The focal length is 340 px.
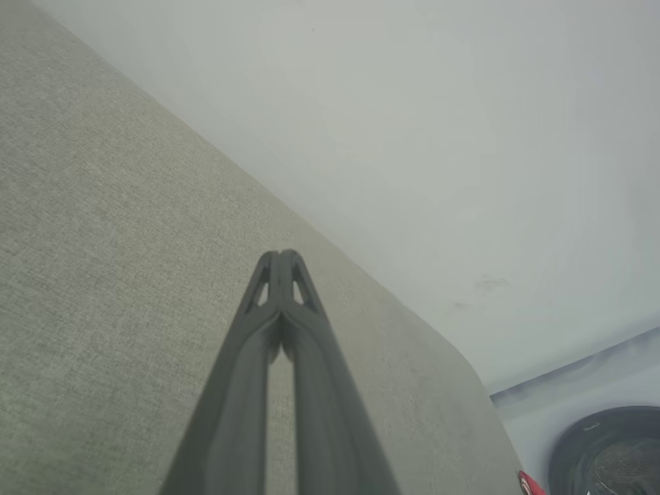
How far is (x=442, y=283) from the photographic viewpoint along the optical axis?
0.864m

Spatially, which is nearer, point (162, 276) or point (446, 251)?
point (162, 276)

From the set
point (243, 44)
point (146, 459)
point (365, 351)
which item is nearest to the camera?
point (146, 459)

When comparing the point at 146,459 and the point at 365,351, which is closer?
the point at 146,459

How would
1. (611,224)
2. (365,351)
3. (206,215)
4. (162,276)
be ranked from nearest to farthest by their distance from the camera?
(162,276)
(206,215)
(365,351)
(611,224)

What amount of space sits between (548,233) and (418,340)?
49.5 cm

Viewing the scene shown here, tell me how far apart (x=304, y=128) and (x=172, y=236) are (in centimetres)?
41.7

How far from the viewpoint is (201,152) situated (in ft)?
1.180

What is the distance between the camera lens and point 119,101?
0.984 feet

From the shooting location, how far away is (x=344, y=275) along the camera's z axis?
44.0cm

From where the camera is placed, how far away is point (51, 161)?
0.201 m

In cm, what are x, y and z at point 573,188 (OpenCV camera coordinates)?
(49.5, -12.3, 72.8)

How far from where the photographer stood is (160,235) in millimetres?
239

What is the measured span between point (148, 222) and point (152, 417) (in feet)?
0.443

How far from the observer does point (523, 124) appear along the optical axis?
0.636m

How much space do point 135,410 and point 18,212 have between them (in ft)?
0.418

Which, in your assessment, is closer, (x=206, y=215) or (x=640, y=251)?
(x=206, y=215)

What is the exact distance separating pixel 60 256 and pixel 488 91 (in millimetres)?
657

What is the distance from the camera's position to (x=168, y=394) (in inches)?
7.15

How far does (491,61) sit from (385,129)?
0.197 metres

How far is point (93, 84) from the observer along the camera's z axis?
0.286 metres

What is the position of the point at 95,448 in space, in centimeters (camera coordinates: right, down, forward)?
(-10.7, 9.3, 14.3)

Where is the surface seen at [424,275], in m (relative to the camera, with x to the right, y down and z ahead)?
(0.225, 0.065, 0.842)
